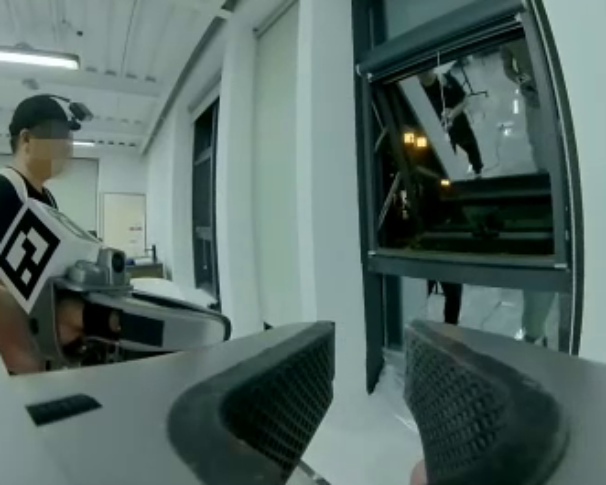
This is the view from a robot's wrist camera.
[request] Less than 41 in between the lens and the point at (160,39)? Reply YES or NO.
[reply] NO
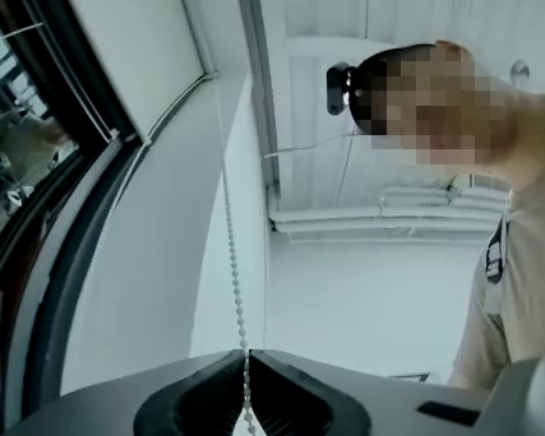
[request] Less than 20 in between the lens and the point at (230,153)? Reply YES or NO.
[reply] YES
